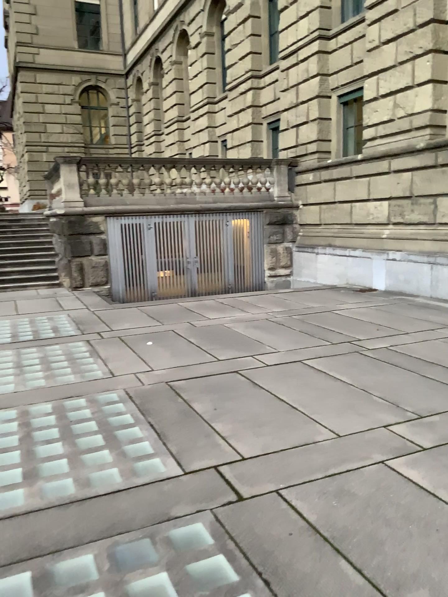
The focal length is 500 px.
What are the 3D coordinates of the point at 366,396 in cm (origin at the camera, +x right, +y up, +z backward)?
(119, -87, -410)

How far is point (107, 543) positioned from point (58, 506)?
0.46 meters

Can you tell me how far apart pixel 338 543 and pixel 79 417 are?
2.25 m

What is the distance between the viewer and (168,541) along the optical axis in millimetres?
2346

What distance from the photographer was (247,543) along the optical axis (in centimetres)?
230

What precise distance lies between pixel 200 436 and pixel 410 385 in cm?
200

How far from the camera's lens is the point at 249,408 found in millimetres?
3953

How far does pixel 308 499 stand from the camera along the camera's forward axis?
2656 millimetres

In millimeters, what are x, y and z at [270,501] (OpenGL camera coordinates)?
(254, -1119, -2645)

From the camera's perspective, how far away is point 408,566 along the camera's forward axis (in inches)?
83.9

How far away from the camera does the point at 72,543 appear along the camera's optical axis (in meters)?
2.34

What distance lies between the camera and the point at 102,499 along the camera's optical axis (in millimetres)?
2719

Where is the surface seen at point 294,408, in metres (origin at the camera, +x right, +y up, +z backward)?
(0.56, -0.92, -3.92)

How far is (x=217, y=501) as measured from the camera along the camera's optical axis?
8.75ft

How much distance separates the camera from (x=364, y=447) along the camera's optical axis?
320cm

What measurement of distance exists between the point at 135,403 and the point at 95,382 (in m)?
0.70
